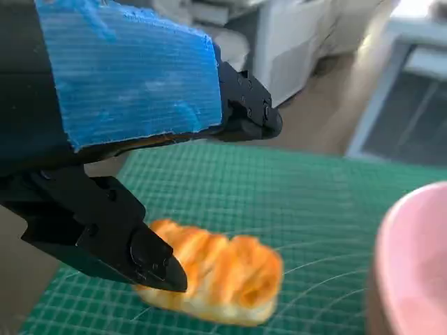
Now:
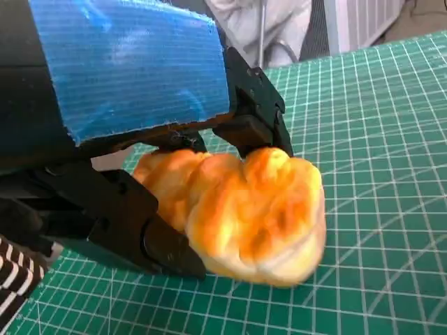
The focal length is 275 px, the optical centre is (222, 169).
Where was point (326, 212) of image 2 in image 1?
hidden
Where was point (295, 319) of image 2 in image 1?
out of view
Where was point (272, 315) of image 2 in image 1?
out of view
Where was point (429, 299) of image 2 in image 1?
out of view
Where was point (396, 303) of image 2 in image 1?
out of view
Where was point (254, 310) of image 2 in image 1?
out of view
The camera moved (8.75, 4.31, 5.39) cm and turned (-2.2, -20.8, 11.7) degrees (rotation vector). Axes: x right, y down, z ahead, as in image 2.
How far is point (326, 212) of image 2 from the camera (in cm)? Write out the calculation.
Match in image 1: hidden, so can't triangulate
Depth by eye ≈ 16.2 cm
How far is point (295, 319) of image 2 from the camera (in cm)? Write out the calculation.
Match in image 1: out of view, so can't triangulate
Depth by eye ≈ 12.8 cm
